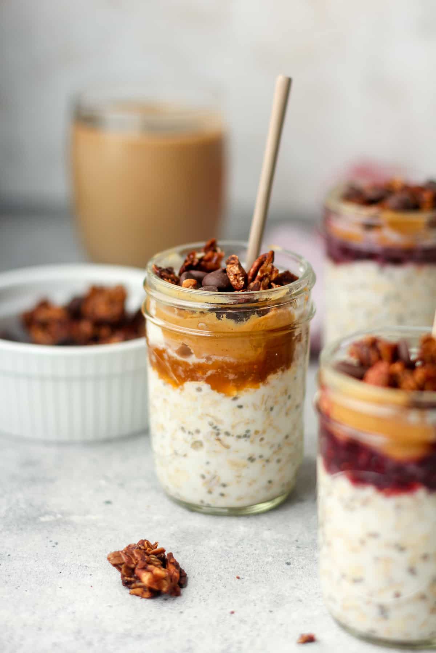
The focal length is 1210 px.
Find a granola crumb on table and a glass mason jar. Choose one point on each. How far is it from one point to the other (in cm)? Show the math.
Granola crumb on table: pixel (148, 570), depth: about 45.5 cm
Glass mason jar: pixel (228, 386), depth: about 47.8 cm
Difference in the image plane: about 7.4 cm
Depth difference = 47.8 - 45.5 = 2.3 cm
Straight-line distance = sqrt(difference in the image plane^2 + depth difference^2) = sqrt(7.4^2 + 2.3^2) = 7.7 cm
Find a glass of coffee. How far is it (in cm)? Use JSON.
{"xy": [145, 174], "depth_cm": 73.4}
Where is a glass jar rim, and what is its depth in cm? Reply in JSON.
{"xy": [227, 296], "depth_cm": 46.6}
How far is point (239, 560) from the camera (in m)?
0.476
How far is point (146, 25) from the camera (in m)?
0.869
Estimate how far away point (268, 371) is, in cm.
48.1
